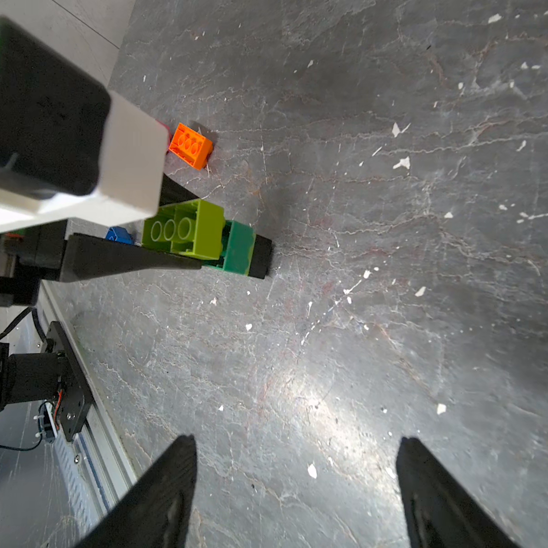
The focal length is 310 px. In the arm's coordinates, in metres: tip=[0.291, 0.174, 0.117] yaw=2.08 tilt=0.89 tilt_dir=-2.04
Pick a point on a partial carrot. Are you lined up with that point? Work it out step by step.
Partial carrot: at (210, 237)
Where the gripper would land if lowered vertically: (407, 404)
Error right in the image: about -0.098 m
Error up in the image: about 0.095 m
Image right, in the arm's axes = (cos(yaw), sin(yaw)) = (cos(2.08), sin(2.08)) = (-0.487, 0.873)
Image up, in the arm's axes = (-sin(yaw), cos(yaw)) = (-0.873, -0.487)
Move = error right * image right + error up * image up = -0.098 * (-0.487, 0.873) + 0.095 * (-0.873, -0.487) = (-0.035, -0.132) m
New position = tip + move = (0.291, 0.174) + (-0.035, -0.132) = (0.256, 0.042) m
Distance to move = sqrt((-0.035)^2 + (-0.132)^2) = 0.137 m
Lined up (within 0.02 m)? 0.137 >= 0.02, so no
